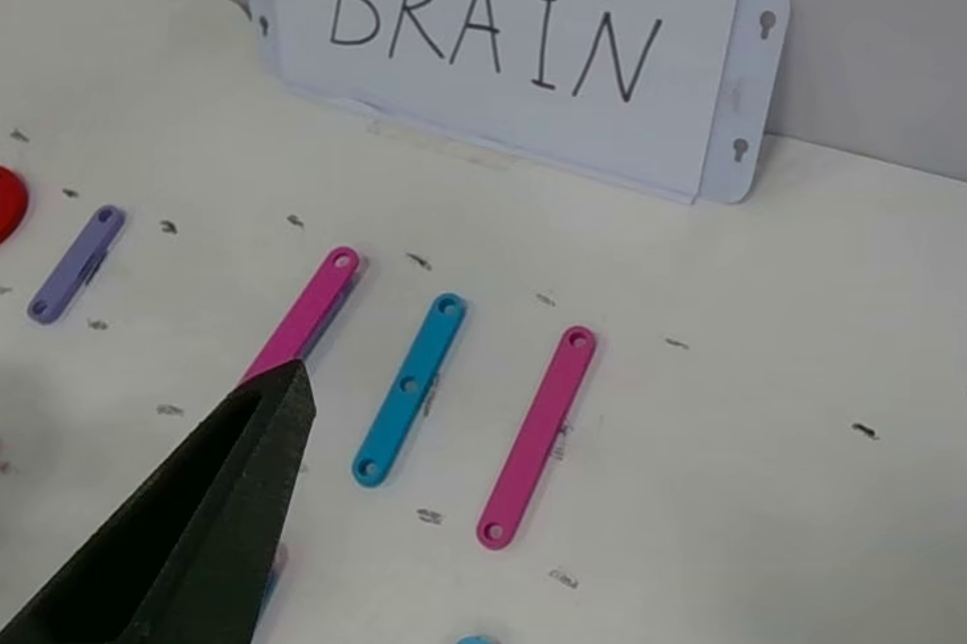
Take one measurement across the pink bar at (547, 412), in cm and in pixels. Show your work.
Physical size ≈ 12.9 cm
Edge pixels: (488, 548), (584, 328)
Apparent size = √((584 - 488)² + (548 - 328)²) = 240 px
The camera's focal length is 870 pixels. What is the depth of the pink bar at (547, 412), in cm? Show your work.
Depth = focal length × physical size / apparent size = 870 × 12.9 / 240 = 46.8 cm
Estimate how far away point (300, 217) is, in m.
0.534
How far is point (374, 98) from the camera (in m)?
0.556
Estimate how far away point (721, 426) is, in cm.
44.1
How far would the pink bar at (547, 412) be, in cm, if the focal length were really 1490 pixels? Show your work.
Depth = focal length × physical size / apparent size = 1490 × 12.9 / 240 = 80.1 cm
